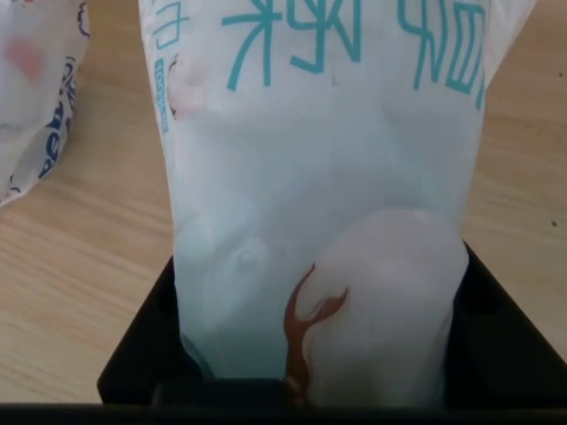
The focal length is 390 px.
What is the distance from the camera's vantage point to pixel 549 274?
18.9cm

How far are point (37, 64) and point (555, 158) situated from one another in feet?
1.000

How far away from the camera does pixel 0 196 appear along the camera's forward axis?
0.665ft

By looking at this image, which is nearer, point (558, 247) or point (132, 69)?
point (558, 247)

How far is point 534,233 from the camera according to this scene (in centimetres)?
20.0

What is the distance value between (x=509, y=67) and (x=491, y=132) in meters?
0.059

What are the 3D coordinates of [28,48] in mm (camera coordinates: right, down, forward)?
(-146, -94, 221)

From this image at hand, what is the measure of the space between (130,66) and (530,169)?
0.904ft

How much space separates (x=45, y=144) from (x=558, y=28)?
35.6cm

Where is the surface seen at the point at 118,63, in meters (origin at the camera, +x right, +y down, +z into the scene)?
(-0.124, -0.112, 0.289)

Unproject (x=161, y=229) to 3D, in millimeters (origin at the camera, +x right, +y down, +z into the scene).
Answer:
(-73, 10, 229)

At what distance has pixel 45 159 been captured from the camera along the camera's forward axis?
0.789 ft

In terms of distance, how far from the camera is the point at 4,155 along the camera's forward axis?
19.5 centimetres

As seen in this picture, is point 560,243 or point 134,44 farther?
point 134,44

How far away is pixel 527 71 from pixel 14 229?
0.346 metres

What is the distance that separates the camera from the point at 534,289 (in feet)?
0.612

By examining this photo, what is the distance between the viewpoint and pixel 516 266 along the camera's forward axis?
0.192m

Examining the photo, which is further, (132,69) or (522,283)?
(132,69)

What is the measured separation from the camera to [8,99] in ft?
0.666

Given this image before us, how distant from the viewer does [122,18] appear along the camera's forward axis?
1.018 ft
